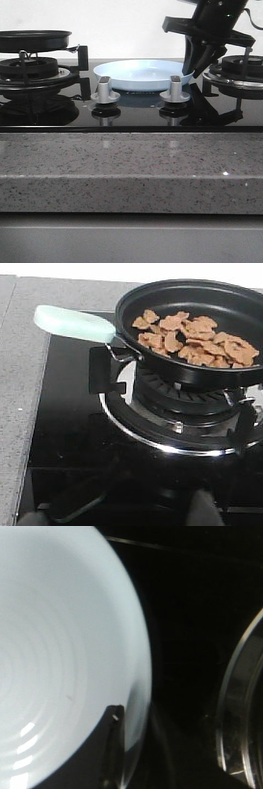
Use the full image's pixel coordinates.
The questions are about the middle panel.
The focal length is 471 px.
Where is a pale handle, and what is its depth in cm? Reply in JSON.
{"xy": [75, 324], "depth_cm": 34.3}
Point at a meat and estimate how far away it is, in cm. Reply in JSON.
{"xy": [194, 338], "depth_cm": 42.2}
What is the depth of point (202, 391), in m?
0.422
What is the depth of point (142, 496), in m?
0.377
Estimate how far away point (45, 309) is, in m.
0.344
